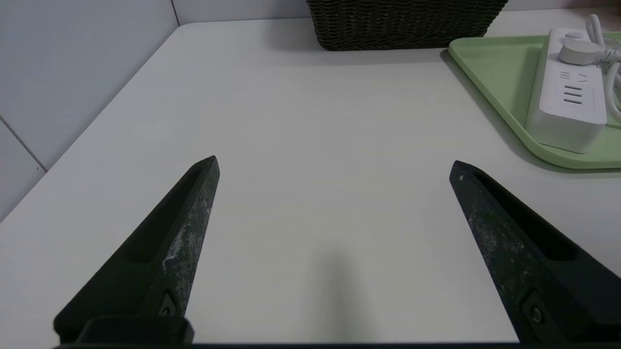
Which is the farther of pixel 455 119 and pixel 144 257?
pixel 455 119

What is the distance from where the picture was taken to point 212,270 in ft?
0.651

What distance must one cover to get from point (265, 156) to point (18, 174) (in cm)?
20.4

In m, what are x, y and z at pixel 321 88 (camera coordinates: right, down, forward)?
(0.014, -0.103, 0.365)

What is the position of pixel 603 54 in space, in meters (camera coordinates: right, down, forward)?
(0.287, -0.120, 0.303)

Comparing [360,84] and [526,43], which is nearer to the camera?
[360,84]

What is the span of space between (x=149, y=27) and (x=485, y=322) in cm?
55.4

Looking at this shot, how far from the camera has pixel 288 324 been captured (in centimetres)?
17.2

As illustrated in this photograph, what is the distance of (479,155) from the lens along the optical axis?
26.8cm

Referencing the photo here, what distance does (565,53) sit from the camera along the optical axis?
0.313 m

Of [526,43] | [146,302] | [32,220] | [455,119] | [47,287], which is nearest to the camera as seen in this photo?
[146,302]

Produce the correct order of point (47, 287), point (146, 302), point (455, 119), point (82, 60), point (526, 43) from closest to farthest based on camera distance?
point (146, 302), point (47, 287), point (455, 119), point (82, 60), point (526, 43)

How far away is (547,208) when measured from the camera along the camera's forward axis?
0.734 ft

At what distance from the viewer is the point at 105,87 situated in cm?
36.9

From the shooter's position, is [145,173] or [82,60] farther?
[82,60]

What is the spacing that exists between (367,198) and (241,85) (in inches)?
9.04

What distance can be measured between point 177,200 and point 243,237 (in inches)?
4.94

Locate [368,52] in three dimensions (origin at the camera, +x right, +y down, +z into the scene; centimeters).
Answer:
(8.2, -17.3, 43.6)

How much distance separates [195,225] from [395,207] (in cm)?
16.5

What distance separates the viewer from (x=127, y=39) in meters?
0.418

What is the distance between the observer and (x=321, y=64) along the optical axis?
41.4 cm

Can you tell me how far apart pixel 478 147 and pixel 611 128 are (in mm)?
126

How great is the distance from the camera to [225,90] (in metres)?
0.373
